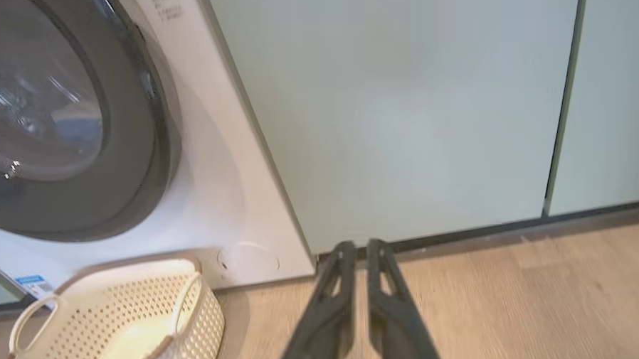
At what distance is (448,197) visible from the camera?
0.548 metres

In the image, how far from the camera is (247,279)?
69.1 cm

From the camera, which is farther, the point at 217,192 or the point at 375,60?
the point at 217,192

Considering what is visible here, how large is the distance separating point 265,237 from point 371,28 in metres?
0.377

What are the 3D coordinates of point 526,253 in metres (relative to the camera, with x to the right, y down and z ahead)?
(0.392, 0.140, 0.608)

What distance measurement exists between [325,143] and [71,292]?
551mm

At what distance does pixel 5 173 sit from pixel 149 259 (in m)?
0.249

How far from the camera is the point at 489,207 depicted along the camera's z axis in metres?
0.554

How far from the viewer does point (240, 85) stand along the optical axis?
469 millimetres

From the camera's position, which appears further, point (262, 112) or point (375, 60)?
point (262, 112)

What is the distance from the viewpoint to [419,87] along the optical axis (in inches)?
17.63

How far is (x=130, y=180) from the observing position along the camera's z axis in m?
0.518

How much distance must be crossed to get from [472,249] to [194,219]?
0.512 meters

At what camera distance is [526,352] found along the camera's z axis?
461 mm

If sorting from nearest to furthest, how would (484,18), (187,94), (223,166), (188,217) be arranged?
(484,18)
(187,94)
(223,166)
(188,217)

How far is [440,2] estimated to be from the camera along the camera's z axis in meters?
0.391

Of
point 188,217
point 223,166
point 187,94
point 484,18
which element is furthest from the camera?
point 188,217

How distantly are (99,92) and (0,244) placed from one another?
44.4 cm

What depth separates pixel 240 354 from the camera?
0.602 meters

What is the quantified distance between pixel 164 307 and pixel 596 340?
2.504ft

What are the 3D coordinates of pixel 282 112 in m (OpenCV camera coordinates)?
(-0.048, -0.088, 0.481)

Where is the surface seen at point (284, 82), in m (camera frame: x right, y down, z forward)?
(-0.043, -0.121, 0.457)

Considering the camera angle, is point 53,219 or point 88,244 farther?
point 88,244
